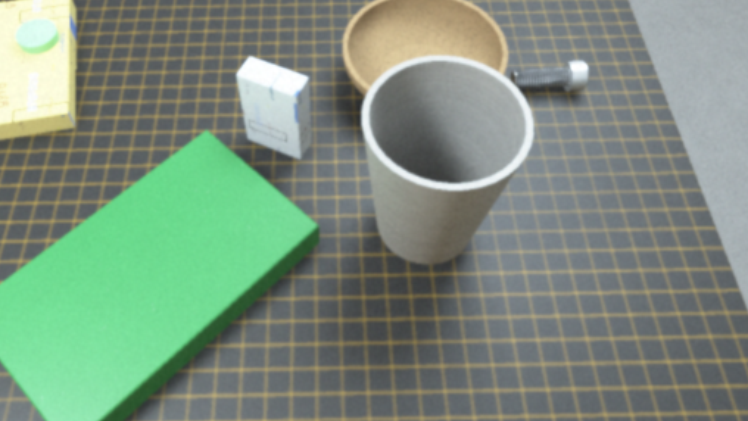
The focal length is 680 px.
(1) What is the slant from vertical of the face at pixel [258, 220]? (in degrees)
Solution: 90 deg
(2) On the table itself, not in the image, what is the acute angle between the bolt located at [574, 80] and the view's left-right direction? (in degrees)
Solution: 6 deg
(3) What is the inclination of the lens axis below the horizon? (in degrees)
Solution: 59 deg
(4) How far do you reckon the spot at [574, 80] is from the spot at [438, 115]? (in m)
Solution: 0.123 m
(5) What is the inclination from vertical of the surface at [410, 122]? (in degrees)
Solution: 7 deg
